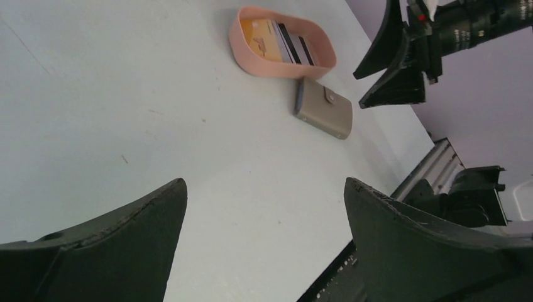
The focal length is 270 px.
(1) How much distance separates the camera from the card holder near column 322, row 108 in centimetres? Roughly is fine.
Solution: 44
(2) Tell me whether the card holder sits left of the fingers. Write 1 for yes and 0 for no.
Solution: 0
